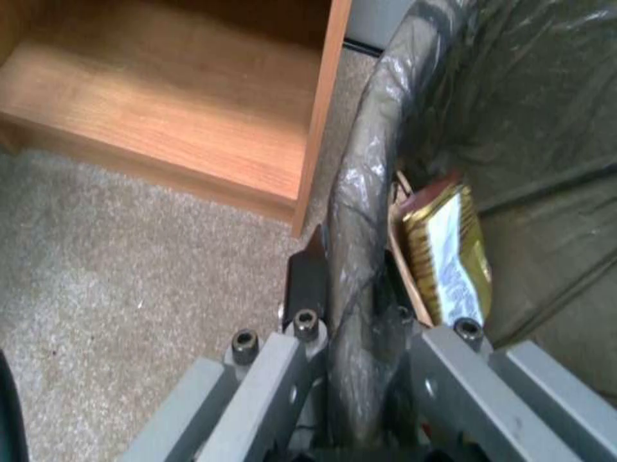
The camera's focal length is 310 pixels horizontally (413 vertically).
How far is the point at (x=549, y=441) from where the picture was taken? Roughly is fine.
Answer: 6 cm.
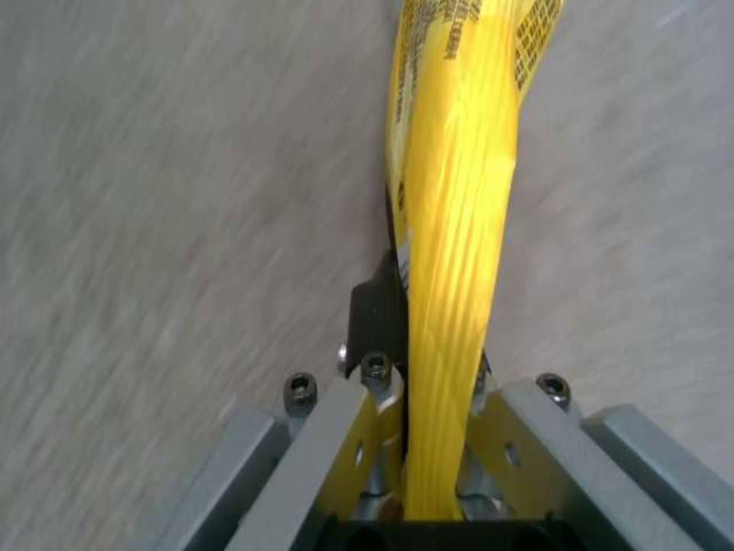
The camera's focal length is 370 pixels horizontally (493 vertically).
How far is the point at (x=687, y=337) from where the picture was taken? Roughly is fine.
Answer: 21 cm.
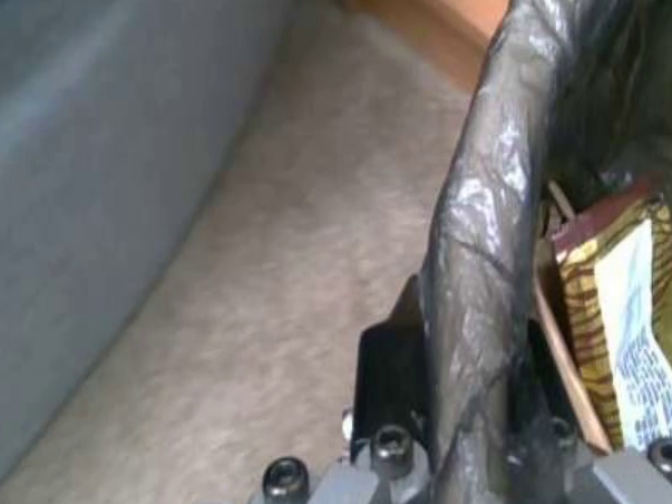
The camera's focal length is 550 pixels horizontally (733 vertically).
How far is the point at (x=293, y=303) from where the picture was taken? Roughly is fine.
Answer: 40 cm.
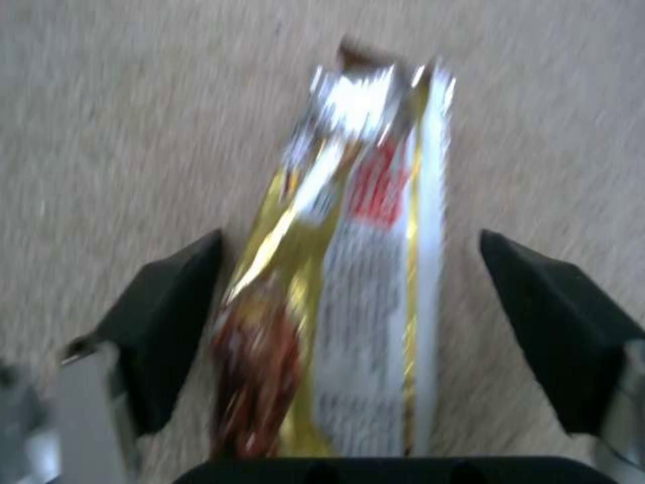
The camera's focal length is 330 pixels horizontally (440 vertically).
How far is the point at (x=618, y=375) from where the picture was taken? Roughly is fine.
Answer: 7 cm.
